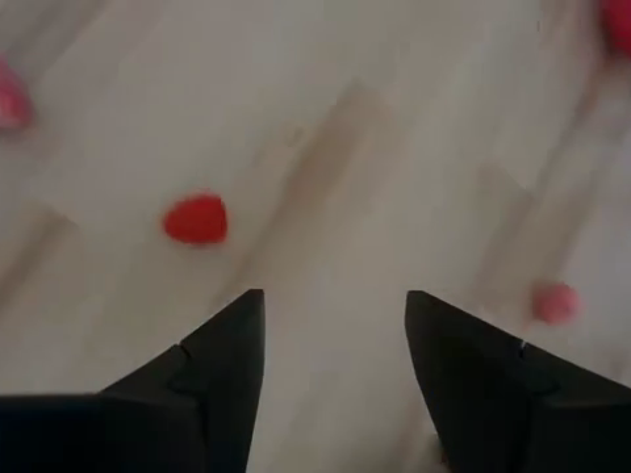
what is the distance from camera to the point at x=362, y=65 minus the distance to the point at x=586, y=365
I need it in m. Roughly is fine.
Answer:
-0.07 metres.
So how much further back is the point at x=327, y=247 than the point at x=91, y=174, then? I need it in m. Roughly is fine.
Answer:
0.04 metres.
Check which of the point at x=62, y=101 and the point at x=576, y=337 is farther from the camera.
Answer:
The point at x=576, y=337.
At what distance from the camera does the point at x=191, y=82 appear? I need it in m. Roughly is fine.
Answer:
0.19 metres.
